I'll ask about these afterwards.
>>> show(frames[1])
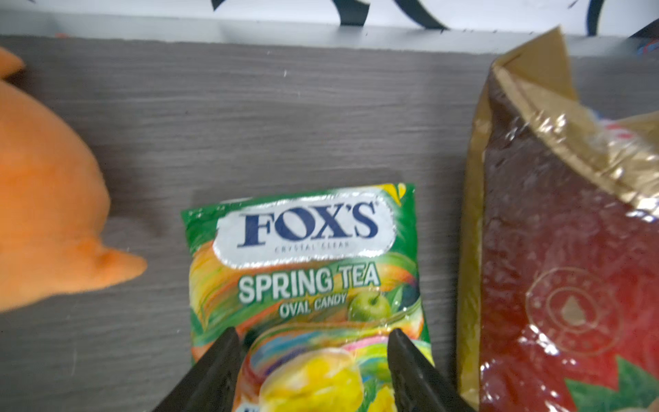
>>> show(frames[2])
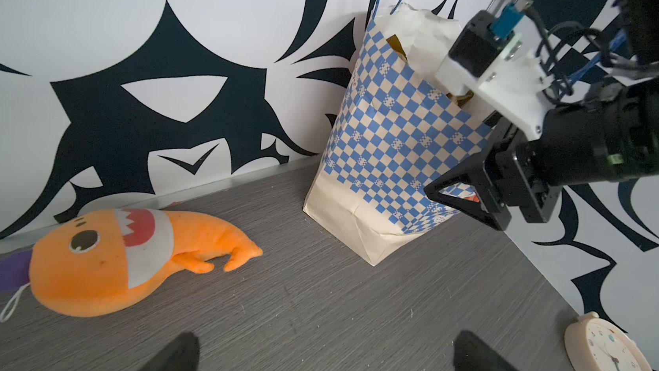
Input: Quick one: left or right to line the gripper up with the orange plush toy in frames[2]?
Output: Left
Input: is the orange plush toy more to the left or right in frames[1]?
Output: Left
